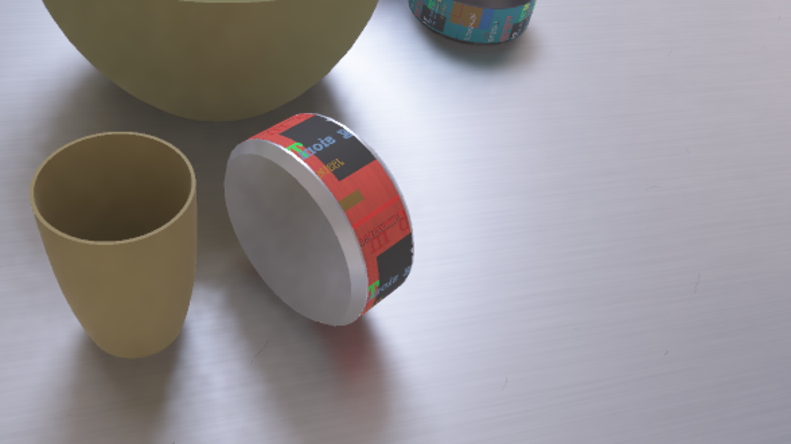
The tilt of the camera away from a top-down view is 43°.
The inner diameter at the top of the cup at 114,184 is 5.2 centimetres.
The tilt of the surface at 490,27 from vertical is 0°.
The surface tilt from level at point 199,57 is 79°.
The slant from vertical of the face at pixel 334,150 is 85°.
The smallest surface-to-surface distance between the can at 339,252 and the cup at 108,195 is 2.4 centimetres.
